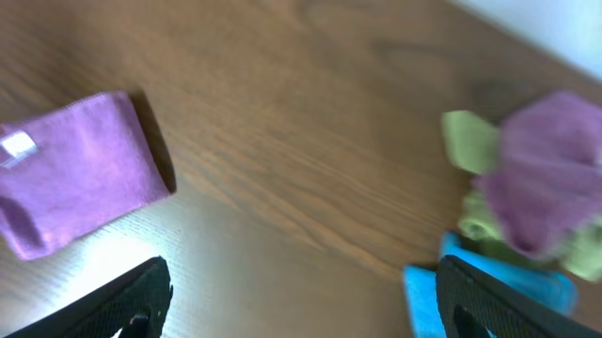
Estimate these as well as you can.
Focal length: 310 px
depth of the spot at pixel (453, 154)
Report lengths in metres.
Maybe 0.366 metres.
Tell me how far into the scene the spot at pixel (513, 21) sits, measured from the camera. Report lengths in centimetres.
Looks like 38.3 centimetres.
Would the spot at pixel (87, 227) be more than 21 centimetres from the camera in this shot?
Yes
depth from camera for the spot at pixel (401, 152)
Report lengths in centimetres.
It's about 36.2 centimetres away.
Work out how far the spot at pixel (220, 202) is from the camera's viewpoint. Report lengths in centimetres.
Around 33.7 centimetres.
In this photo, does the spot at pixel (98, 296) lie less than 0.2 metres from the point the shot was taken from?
Yes
